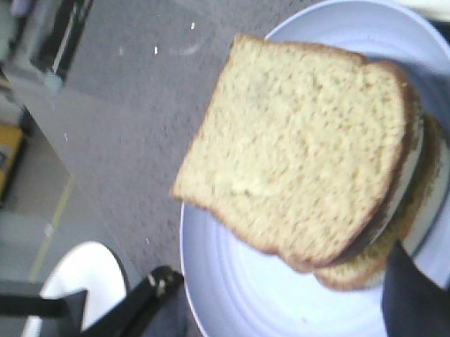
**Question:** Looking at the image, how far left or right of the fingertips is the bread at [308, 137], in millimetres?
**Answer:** 14 millimetres right

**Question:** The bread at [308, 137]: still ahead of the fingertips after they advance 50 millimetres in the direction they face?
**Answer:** yep

